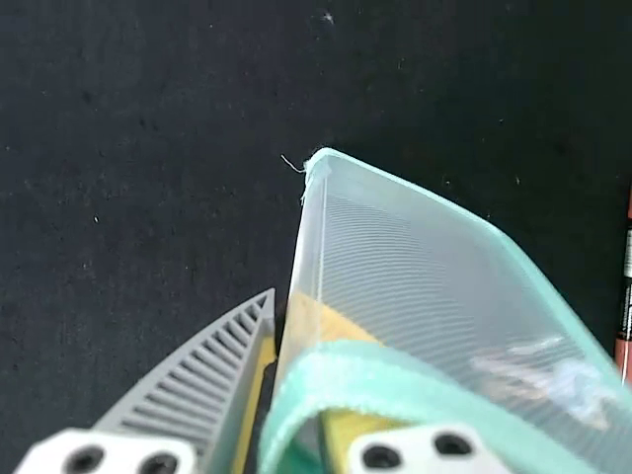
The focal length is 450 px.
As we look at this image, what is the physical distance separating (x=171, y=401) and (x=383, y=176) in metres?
0.180

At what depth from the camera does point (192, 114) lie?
231mm

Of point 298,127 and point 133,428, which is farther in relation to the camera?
point 298,127

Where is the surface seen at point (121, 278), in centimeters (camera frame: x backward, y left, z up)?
(-24.9, 10.1, -2.7)

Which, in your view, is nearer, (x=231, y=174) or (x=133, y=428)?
(x=133, y=428)

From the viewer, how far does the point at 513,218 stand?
0.818 feet

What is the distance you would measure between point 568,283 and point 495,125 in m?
0.103

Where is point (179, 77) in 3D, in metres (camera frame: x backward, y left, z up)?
(-0.227, 0.064, 0.077)

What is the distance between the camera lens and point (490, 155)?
23.8 centimetres

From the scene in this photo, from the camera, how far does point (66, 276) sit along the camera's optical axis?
248 millimetres

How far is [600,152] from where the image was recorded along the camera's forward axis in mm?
243

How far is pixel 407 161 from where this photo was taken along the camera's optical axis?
23.9 cm

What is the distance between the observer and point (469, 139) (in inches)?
9.29

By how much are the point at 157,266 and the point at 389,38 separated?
171 millimetres

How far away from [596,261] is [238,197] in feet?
0.672

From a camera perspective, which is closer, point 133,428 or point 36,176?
point 133,428

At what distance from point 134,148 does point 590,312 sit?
0.890ft

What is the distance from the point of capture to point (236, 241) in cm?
24.6

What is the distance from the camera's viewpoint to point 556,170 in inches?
9.54

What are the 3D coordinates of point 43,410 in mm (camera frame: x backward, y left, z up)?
(-264, 153, -105)

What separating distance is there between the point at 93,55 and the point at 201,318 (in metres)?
0.148
